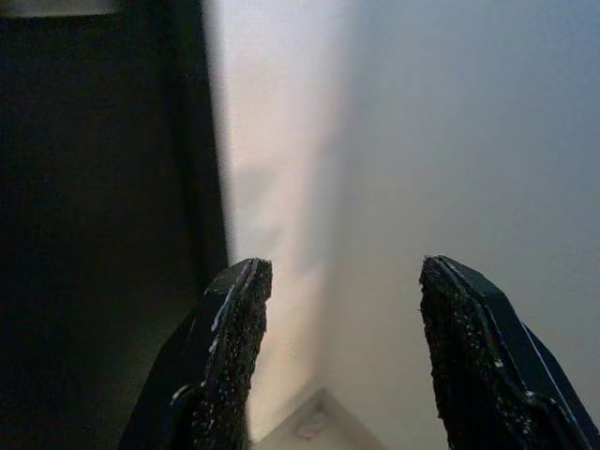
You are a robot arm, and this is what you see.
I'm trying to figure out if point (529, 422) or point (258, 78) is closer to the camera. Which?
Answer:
point (529, 422)
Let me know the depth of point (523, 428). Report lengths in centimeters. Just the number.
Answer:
6.3
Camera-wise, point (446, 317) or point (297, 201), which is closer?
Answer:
point (446, 317)
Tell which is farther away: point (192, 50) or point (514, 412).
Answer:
point (192, 50)
